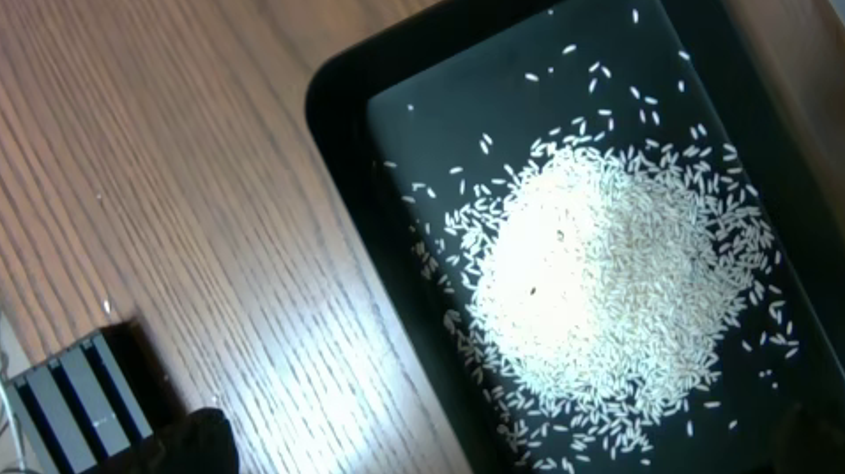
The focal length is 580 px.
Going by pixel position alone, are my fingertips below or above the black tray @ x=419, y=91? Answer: Below.
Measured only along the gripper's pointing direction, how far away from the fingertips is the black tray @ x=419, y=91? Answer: 218 millimetres.
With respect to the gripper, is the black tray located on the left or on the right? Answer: Left.
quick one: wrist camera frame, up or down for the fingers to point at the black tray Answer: Up.
